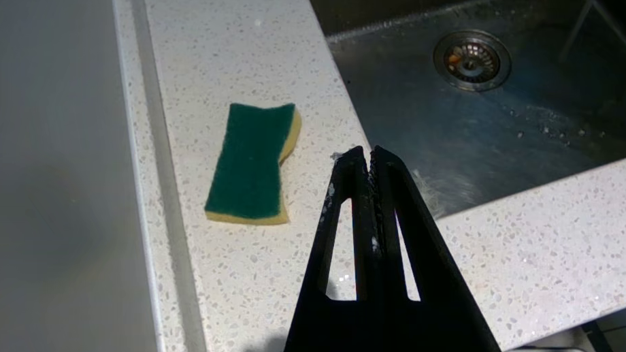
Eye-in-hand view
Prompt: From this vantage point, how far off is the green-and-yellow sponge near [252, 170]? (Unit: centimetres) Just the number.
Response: 36.3

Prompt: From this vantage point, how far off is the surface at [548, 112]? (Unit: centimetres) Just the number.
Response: 61.2

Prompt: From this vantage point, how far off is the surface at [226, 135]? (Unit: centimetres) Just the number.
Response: 38.7

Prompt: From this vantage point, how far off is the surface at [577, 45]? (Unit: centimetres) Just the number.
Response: 66.2

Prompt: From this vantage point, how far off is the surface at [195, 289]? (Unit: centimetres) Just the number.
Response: 31.6

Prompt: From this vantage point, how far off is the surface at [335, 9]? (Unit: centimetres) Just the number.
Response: 65.4

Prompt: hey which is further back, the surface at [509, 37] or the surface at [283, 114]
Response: surface at [509, 37]

